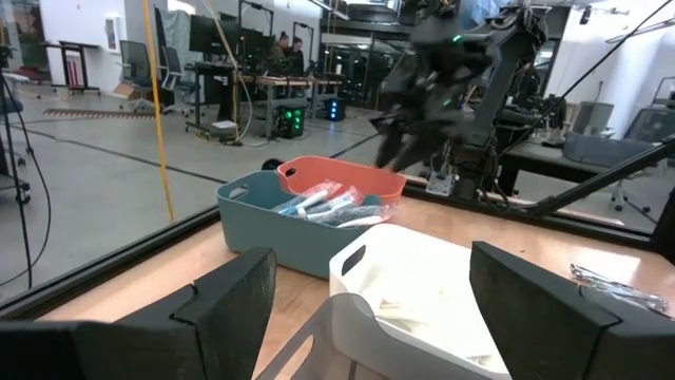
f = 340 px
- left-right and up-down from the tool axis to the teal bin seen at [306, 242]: Left 5.0 cm, then down 13.0 cm.
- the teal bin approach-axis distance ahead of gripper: 25.3 cm.
